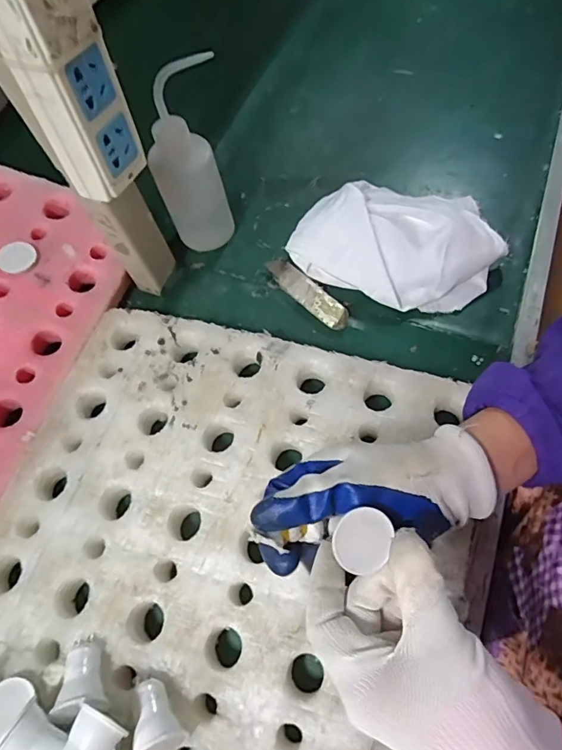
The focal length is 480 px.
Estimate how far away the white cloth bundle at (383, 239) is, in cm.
48.9
